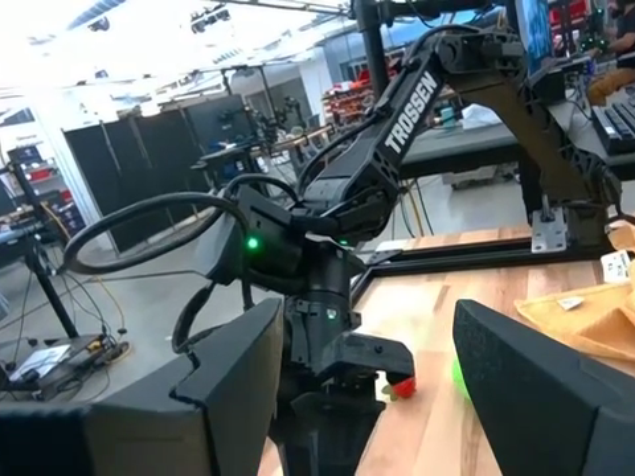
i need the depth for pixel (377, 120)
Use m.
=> I'd estimate 0.409 m.
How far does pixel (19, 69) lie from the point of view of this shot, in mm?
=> I'd say 4422 mm.
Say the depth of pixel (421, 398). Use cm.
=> Roughly 49.8 cm from the viewpoint.
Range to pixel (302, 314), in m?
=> Close to 0.307 m.
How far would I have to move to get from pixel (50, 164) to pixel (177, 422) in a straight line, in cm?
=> About 556.4 cm.
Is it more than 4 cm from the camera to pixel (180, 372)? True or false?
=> True
